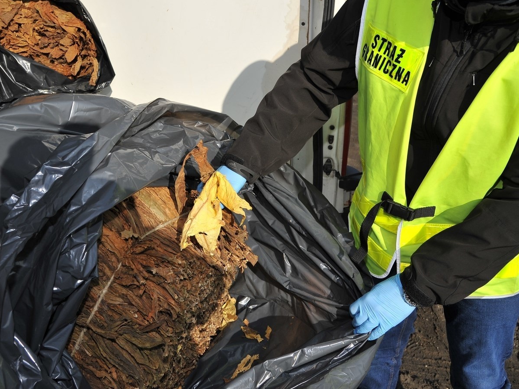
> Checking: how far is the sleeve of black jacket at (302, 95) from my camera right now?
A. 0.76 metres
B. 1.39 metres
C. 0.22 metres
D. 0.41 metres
B
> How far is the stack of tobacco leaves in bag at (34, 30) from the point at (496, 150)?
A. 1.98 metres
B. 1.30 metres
B
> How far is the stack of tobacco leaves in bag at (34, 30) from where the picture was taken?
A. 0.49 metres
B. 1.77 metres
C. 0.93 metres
B
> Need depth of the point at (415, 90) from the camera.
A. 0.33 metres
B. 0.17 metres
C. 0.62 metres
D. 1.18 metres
D
